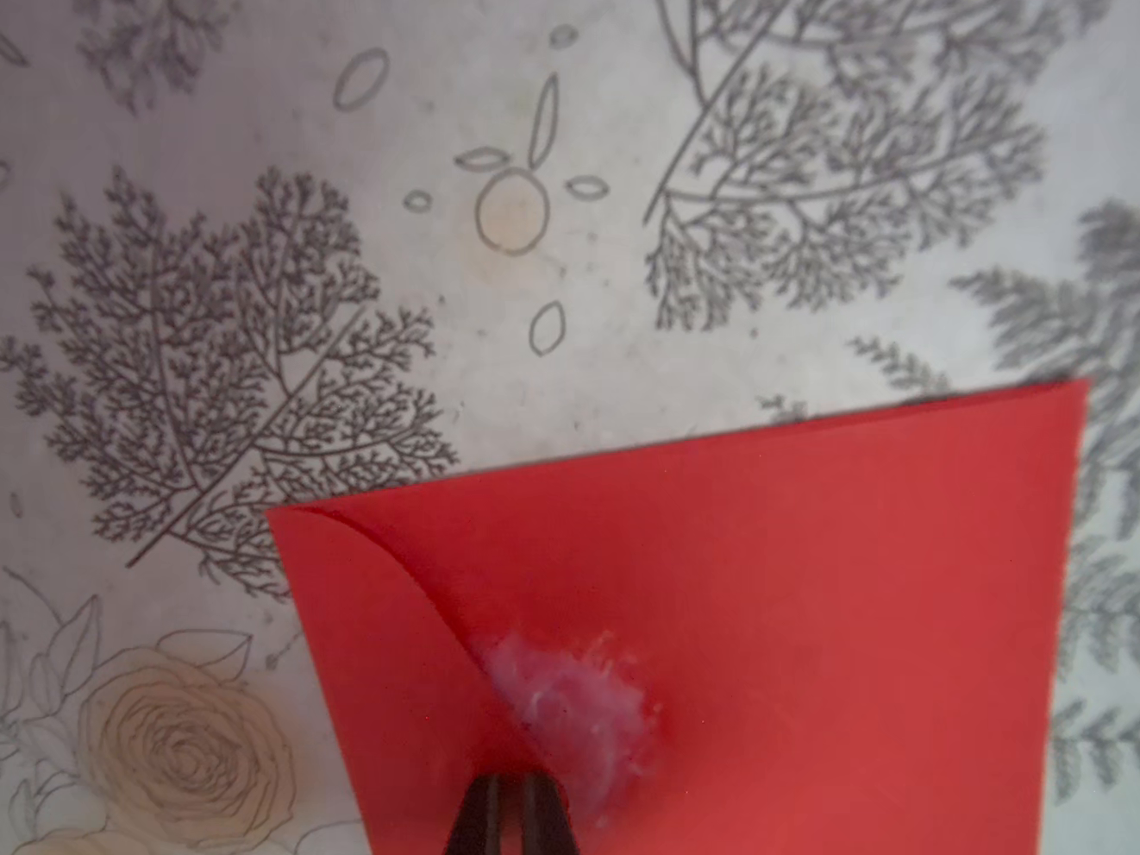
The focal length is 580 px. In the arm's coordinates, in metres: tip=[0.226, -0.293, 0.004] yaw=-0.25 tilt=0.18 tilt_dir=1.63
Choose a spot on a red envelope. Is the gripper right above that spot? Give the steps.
Red envelope: at (795, 601)
Where the gripper would land: (526, 795)
Offset right in the image ≈ 0.036 m
Offset up in the image ≈ 0.036 m
Image right, in the arm's axes = (cos(yaw), sin(yaw)) = (cos(-0.25), sin(-0.25)) = (0.969, -0.247)
Image up, in the arm's axes = (-sin(yaw), cos(yaw)) = (0.247, 0.969)
Move = offset right · image right + offset up · image up = 0.036 · (0.969, -0.247) + 0.036 · (0.247, 0.969) = (0.044, 0.026) m
Target = tip + move = (0.226, -0.293) + (0.044, 0.026) = (0.270, -0.267) m
Length of the move = √(0.044² + 0.026²) = 0.051 m
Lined up (within 0.02 m)? 0.051 ≥ 0.02, so no
